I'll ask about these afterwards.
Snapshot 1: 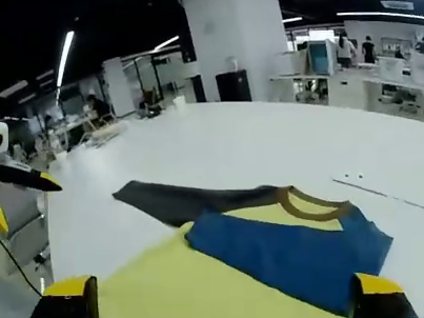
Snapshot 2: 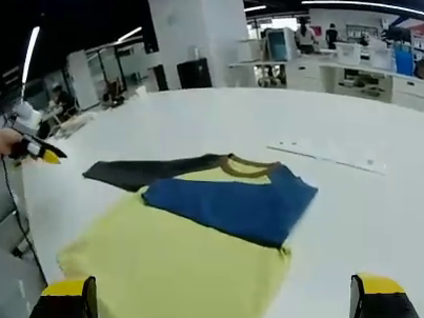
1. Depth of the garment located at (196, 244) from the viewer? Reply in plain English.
It's roughly 1.1 ft from the lens.
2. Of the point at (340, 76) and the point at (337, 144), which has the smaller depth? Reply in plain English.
The point at (337, 144) is nearer the lens.
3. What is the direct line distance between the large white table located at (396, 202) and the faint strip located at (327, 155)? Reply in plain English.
Somewhere around 0.7 ft.
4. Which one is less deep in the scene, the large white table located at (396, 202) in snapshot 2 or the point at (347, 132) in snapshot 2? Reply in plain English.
Should be the large white table located at (396, 202) in snapshot 2.
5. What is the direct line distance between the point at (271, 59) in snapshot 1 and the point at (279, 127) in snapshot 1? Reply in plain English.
My estimate is 8.3 ft.
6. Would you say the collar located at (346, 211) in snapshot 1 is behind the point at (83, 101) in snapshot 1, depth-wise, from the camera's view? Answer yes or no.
no
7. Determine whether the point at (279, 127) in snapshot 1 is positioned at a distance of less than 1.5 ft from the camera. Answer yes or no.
no
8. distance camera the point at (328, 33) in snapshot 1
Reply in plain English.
Roughly 12.9 ft.
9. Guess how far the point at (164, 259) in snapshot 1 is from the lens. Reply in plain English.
Somewhere near 1.1 ft.
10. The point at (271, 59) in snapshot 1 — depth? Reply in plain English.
Roughly 9.5 ft from the viewpoint.
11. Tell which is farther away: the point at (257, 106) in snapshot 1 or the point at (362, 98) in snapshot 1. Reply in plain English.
The farther one is the point at (362, 98) in snapshot 1.
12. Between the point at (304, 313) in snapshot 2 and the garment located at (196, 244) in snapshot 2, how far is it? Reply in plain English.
Roughly 0.6 ft in a straight line.
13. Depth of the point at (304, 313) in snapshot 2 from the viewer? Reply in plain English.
0.6 ft.
